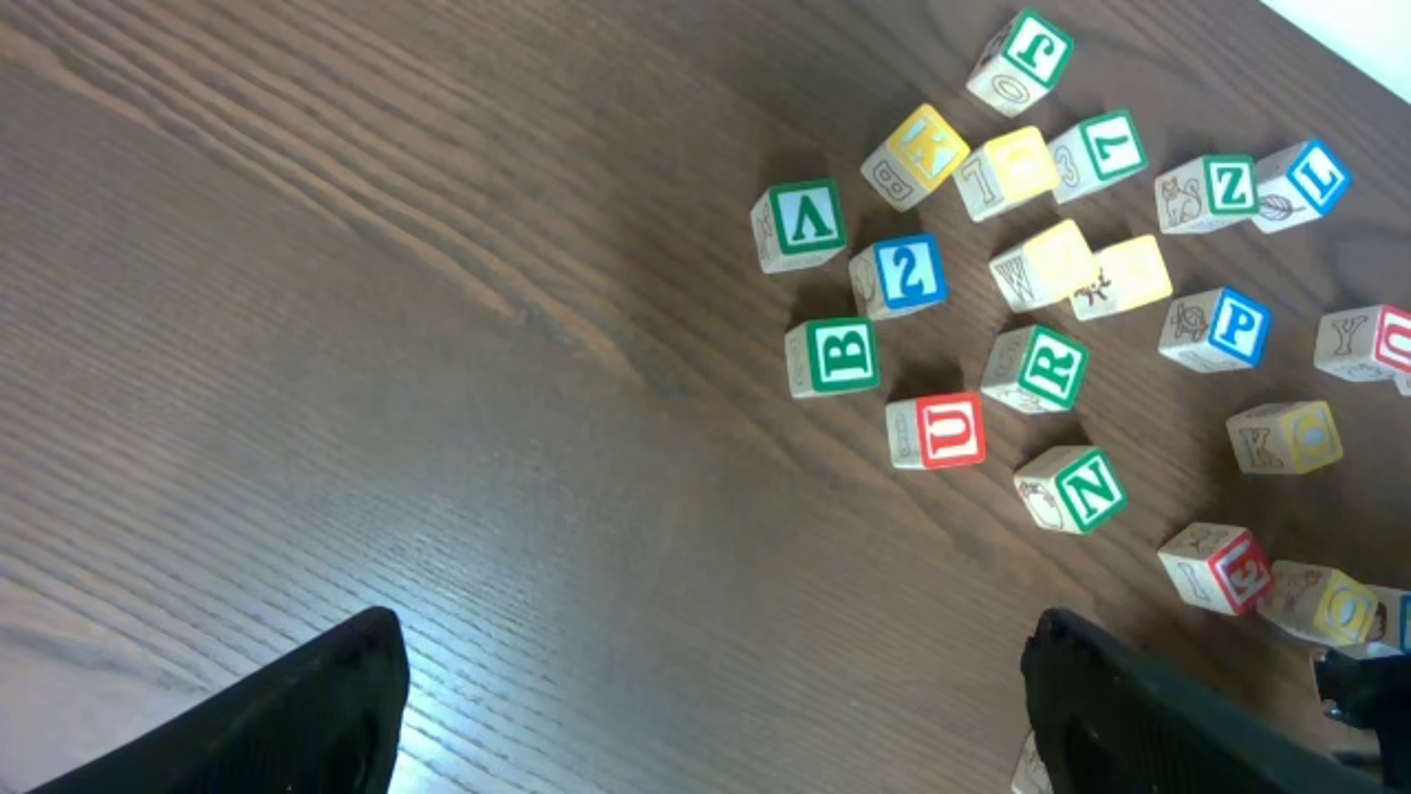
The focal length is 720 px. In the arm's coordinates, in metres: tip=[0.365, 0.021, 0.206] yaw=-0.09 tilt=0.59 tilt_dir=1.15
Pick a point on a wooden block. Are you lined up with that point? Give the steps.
Wooden block: pixel (1213, 559)
Going straight down, the gripper lands at: (600, 527)
Gap right in the image ≈ 0.274 m
Gap up in the image ≈ -0.014 m
Image right, in the arm's axes = (cos(yaw), sin(yaw)) = (cos(-0.09), sin(-0.09)) = (0.996, -0.090)
Image up, in the arm's axes = (-sin(yaw), cos(yaw)) = (0.090, 0.996)
Move = gap right × image right + gap up × image up = 0.274 × (0.996, -0.090) + (-0.014) × (0.090, 0.996) = (0.272, -0.039) m
Goal = tip + move = (0.365, 0.021) + (0.272, -0.039) = (0.637, -0.018) m
Distance to move = √(0.272² + (-0.039)²) = 0.275 m
Lined up (within 0.02 m)? 0.275 ≥ 0.02, so no
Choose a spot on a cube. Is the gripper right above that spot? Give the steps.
Cube: pixel (1301, 175)
Going straight down, the gripper lands at: (600, 527)
Gap right in the image ≈ 0.336 m
Gap up in the image ≈ 0.172 m
Image right, in the arm's axes = (cos(yaw), sin(yaw)) = (cos(-0.09), sin(-0.09)) = (0.996, -0.090)
Image up, in the arm's axes = (-sin(yaw), cos(yaw)) = (0.090, 0.996)
Move = gap right × image right + gap up × image up = 0.336 × (0.996, -0.090) + 0.172 × (0.090, 0.996) = (0.350, 0.141) m
Goal = tip + move = (0.365, 0.021) + (0.350, 0.141) = (0.715, 0.162) m
Distance to move = √(0.350² + 0.141²) = 0.377 m
Lined up (within 0.02 m)? 0.377 ≥ 0.02, so no
